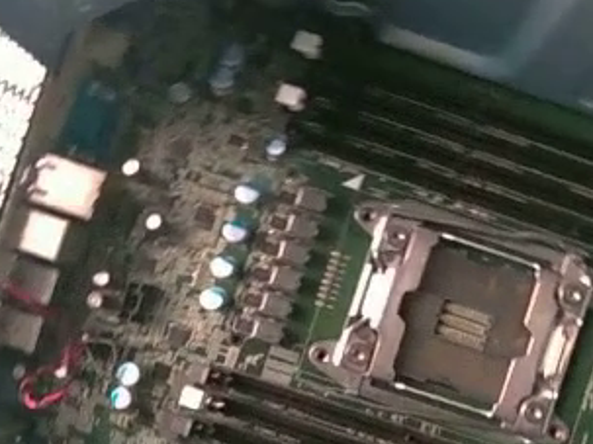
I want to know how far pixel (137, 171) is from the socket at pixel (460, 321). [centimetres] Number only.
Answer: 13.6
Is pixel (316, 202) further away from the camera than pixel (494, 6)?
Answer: Yep.
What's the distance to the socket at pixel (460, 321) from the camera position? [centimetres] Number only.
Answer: 28.8
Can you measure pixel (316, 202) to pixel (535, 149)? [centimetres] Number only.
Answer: 8.6
